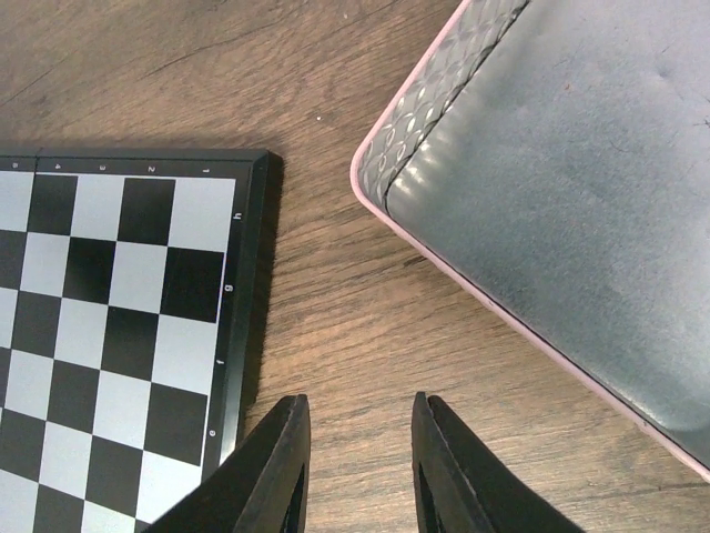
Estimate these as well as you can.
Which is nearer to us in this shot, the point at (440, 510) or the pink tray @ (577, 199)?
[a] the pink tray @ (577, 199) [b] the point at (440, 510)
[b] the point at (440, 510)
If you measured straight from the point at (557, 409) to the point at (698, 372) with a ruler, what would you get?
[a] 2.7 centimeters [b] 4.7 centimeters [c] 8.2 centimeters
[b] 4.7 centimeters
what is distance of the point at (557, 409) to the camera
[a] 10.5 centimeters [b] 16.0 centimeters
[b] 16.0 centimeters
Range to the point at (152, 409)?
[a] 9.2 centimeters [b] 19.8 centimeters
[b] 19.8 centimeters
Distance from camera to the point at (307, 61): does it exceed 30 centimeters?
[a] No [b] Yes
[a] No
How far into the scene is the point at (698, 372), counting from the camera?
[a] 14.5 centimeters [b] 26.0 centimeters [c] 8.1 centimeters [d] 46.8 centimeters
[a] 14.5 centimeters
